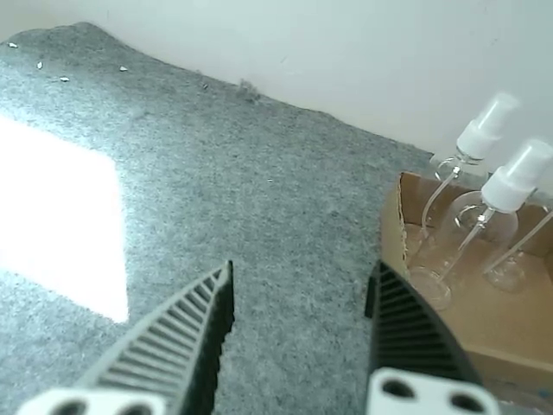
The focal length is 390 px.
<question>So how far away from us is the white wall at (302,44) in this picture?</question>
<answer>0.451 metres</answer>
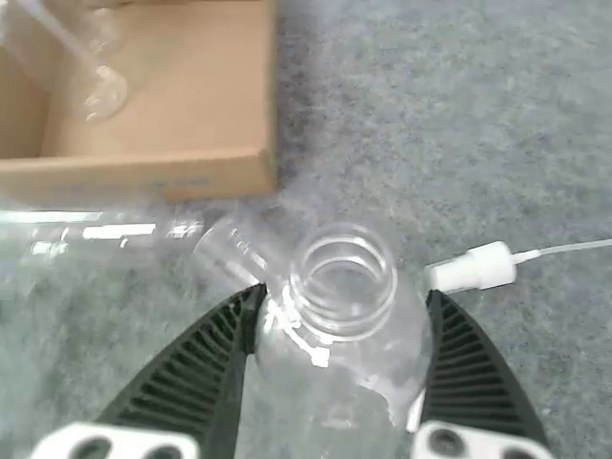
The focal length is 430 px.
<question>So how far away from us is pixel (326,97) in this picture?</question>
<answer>0.306 metres</answer>
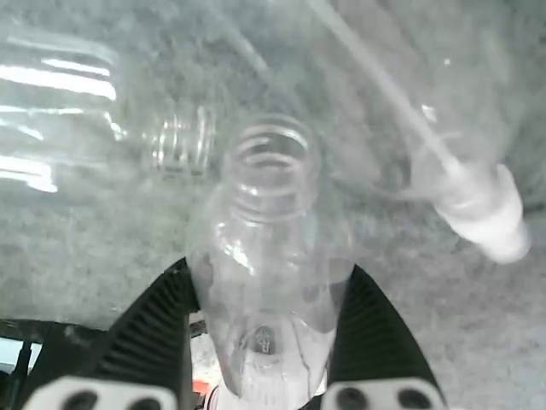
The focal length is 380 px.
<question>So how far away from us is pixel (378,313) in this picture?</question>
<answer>0.104 metres</answer>
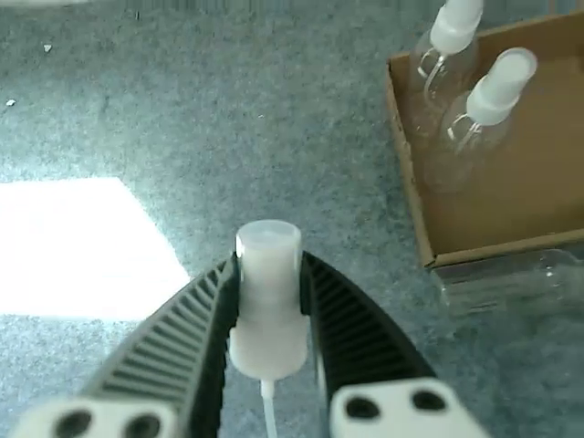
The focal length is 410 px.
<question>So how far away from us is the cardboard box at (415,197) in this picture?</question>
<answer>0.290 metres</answer>
